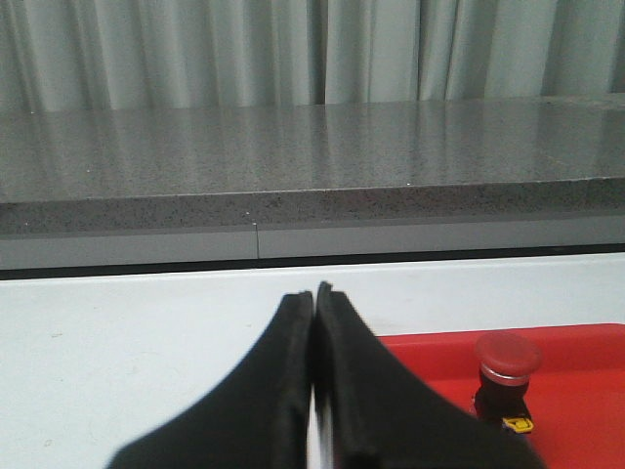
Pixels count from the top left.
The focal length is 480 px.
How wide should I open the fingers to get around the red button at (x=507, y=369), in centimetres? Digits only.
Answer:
4
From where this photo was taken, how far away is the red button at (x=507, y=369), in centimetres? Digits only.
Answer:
28
